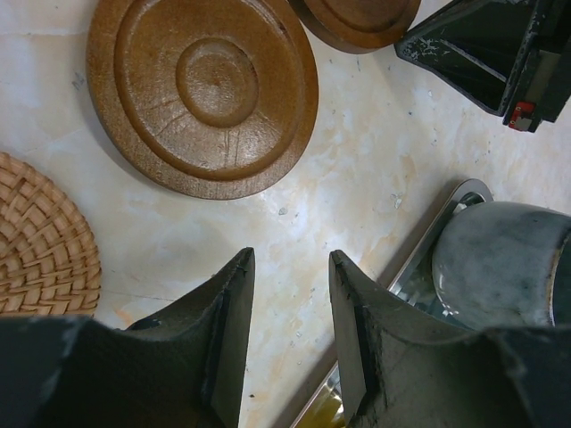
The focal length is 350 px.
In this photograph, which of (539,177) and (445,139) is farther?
(539,177)

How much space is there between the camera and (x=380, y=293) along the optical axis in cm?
9.6

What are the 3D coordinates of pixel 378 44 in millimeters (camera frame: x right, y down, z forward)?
(53, -102, 207)

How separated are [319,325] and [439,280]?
95 mm

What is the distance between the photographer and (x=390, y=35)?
0.693 ft

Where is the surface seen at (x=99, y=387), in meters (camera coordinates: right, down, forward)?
(-0.021, 0.019, 0.038)

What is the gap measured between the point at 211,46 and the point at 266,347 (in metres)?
0.162

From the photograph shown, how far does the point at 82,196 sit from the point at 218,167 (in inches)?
2.30

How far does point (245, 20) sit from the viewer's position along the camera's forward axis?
16.4 centimetres

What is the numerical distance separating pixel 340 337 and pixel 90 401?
0.279ft

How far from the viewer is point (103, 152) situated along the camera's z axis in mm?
147

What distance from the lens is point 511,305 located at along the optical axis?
210mm

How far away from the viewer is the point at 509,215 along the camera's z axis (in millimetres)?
228

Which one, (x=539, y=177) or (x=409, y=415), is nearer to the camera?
(x=409, y=415)

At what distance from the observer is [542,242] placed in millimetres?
204

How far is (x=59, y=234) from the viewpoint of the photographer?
5.39 inches

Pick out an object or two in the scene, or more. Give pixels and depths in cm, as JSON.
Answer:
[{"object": "woven coaster", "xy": [40, 236], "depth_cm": 13.4}, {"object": "brown coaster", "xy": [203, 94], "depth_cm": 15.9}, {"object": "grey-green cup", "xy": [504, 263], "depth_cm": 21.2}]

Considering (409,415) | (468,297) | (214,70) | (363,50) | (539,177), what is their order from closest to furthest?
1. (409,415)
2. (214,70)
3. (363,50)
4. (468,297)
5. (539,177)
